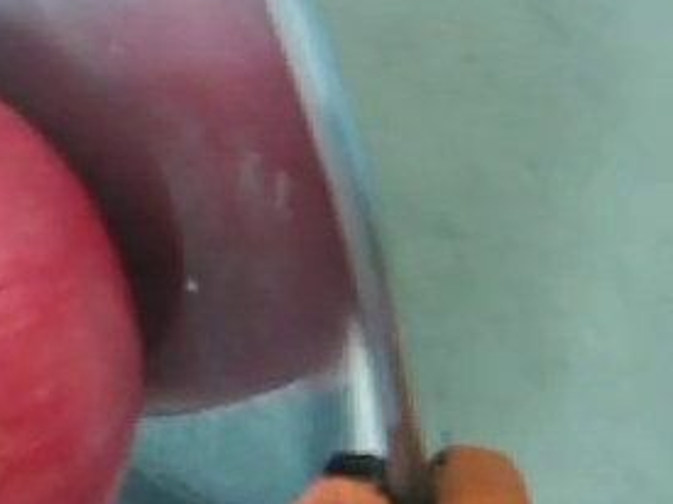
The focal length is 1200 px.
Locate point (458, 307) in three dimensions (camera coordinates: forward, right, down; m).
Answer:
(0.208, 0.021, 0.010)

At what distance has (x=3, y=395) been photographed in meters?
0.12

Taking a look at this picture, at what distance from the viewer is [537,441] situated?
8.07 inches

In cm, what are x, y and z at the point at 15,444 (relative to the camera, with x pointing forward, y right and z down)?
(11.7, -3.0, 1.8)

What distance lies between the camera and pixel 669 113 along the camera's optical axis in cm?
17.1

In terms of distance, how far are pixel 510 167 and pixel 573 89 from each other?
0.060 feet

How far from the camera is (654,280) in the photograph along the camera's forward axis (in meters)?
0.18

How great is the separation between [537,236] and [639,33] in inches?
1.50

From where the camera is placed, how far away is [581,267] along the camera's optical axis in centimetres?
18.9

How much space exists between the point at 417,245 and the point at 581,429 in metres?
0.04

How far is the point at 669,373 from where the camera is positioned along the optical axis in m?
0.18

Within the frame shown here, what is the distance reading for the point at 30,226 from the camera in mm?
123

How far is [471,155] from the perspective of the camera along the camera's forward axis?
0.649ft

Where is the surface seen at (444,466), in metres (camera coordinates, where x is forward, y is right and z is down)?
(0.111, 0.010, 0.020)

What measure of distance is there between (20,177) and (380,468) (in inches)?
1.87

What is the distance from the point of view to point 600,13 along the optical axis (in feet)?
0.57
